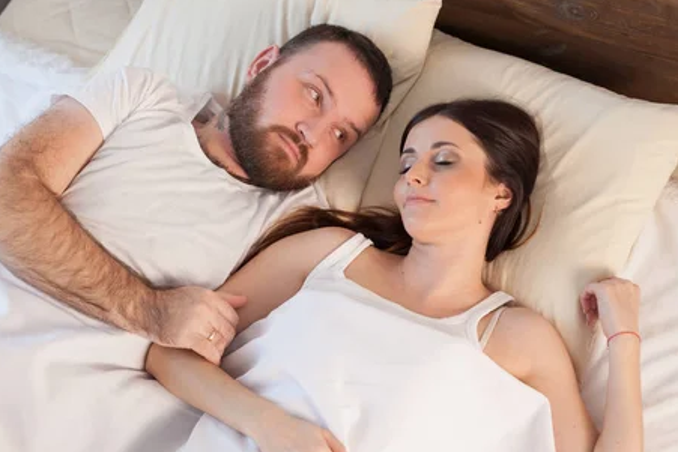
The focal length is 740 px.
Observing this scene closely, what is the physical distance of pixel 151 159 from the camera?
1.46 metres

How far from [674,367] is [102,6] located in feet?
5.43

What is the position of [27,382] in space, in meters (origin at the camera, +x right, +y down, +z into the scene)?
(-0.51, 0.26, 1.23)

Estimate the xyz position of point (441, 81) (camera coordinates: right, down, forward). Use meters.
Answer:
(0.22, -0.31, 1.59)

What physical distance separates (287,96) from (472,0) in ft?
1.69

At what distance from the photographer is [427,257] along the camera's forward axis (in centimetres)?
141

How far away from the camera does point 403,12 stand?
156 centimetres

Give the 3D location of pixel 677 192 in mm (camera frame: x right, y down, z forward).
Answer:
(697, -68, 1508)

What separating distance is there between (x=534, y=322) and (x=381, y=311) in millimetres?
281

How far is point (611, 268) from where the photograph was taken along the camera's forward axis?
1402 mm

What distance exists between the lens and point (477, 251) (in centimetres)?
139

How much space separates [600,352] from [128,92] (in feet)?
3.43

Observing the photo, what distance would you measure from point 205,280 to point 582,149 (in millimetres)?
790

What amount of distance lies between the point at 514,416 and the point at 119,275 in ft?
2.42

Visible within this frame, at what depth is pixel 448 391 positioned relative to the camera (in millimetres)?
1227

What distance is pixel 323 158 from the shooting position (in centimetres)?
149

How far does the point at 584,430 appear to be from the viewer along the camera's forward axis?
1.25m

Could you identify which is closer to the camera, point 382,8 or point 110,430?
point 110,430

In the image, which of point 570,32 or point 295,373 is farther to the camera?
point 570,32

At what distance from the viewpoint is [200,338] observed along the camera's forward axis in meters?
1.32
